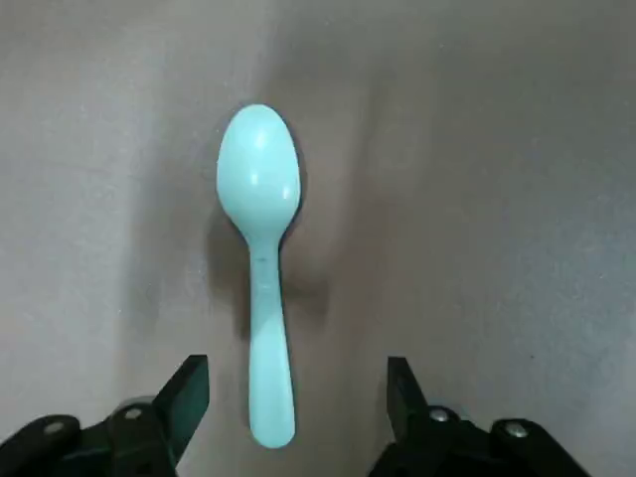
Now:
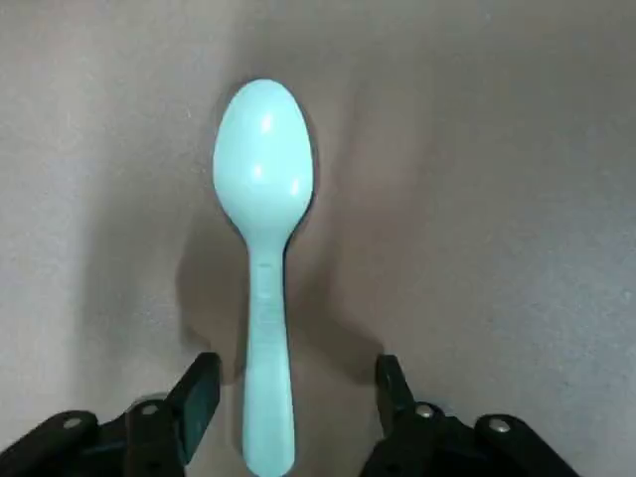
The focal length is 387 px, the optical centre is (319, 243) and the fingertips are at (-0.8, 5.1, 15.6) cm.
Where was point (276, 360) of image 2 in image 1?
[276, 339]
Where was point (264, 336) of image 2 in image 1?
[265, 319]
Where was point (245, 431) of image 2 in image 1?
[251, 401]
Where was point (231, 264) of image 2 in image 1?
[234, 258]
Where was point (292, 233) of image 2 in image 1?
[285, 232]
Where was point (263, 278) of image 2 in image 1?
[262, 271]
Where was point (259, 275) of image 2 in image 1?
[258, 268]
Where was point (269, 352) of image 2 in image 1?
[269, 332]
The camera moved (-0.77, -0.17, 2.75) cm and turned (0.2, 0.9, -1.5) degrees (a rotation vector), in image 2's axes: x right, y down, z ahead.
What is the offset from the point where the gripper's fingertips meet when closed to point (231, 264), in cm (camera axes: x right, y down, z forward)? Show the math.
Match in image 1: (234, 258)
Lens distortion: small
Corrected for the turn = (234, 258) rotated by (-0.2, -0.9, 1.5) degrees = (227, 257)
Disparity in y = 257 − 264 = -7 px, too small to triangulate
Depth ≈ 14.5 cm
Right of the camera = (x − centre x) × depth / focal length = (231 − 319) × 14.5 / 387 = -3.3 cm
Down from the camera = (y − centre y) × depth / focal length = (264 − 243) × 14.5 / 387 = 0.8 cm
From the fingertips = (right, down, depth) − fingertips = (-3.3, 0.8, 14.5) − (-0.8, 5.1, 15.6) = (-2.5, -4.3, -1.1) cm
Would the fingertips close on that exact spot? no
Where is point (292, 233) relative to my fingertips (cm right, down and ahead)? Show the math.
Match in image 1: (285, 232)
Lens distortion: small
Corrected for the turn = (285, 232) rotated by (-0.2, -0.9, 1.5) degrees = (279, 232)
Disparity in x = 279 − 292 = -13 px
Pixels from centre = 279 − 319 = -40 px
Depth = (focal length × move right − pixels from centre × move ahead) / disparity = (387 × (-0.77) − (-40) × 2.75) / (-13) = (-297.99 − (-110)) / (-13) = -187.99 / (-13) = 14.5 cm
Right of the camera = (x − centre x) × depth / focal length = (292 − 319) × 14.5 / 387 = -1.0 cm
Down from the camera = (y − centre y) × depth / focal length = (233 − 243) × 14.5 / 387 = -0.4 cm
From the fingertips = (right, down, depth) − fingertips = (-1.0, -0.4, 14.5) − (-0.8, 5.1, 15.6) = (-0.2, -5.5, -1.1) cm
Would the fingertips close on that exact spot? no
